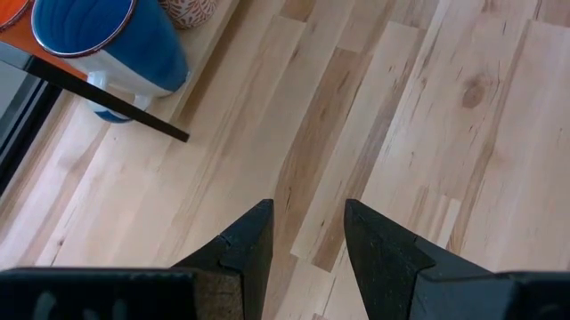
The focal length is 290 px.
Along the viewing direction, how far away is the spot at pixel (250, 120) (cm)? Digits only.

32.8

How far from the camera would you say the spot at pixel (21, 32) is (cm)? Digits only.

21.5

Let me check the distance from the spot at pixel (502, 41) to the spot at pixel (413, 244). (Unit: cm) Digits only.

33.4

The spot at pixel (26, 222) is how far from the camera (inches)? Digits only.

13.8

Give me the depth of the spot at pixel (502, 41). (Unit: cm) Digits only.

29.8

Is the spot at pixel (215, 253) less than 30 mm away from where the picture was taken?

No.

